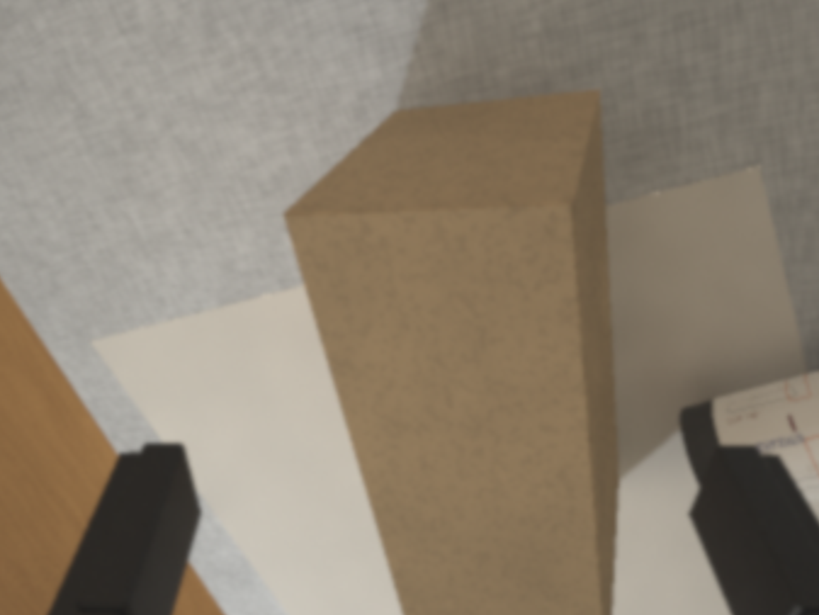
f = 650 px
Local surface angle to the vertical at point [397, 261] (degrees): 90°
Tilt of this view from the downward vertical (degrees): 39°
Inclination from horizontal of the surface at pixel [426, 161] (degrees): 90°
